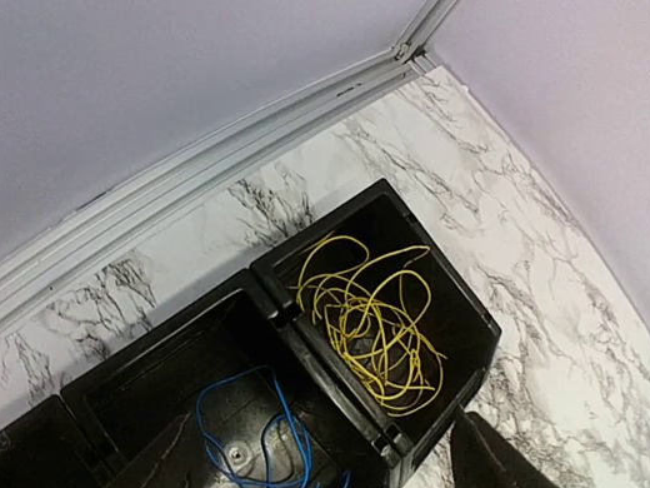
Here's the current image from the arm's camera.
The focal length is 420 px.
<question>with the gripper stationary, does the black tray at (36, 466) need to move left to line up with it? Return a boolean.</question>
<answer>false</answer>
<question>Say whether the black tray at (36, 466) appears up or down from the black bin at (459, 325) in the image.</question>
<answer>down</answer>
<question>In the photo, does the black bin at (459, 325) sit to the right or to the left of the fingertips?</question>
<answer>right</answer>
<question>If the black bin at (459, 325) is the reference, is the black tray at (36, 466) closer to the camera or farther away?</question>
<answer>closer</answer>
